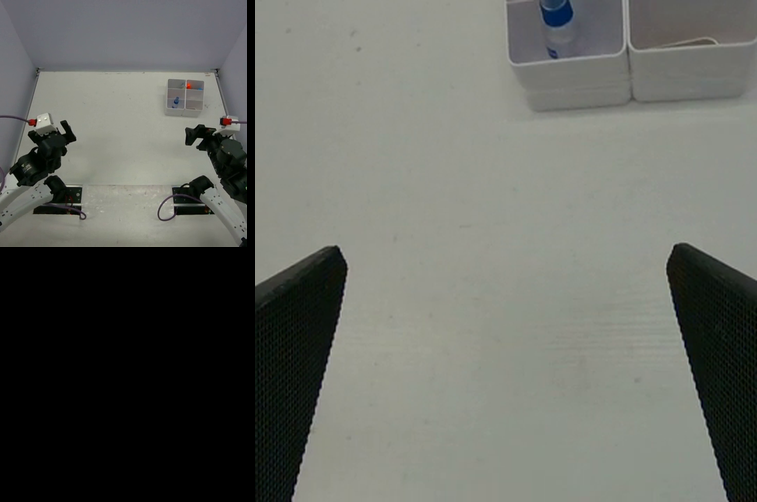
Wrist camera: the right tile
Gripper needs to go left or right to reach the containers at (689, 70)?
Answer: Right
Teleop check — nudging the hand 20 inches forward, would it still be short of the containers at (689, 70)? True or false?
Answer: False
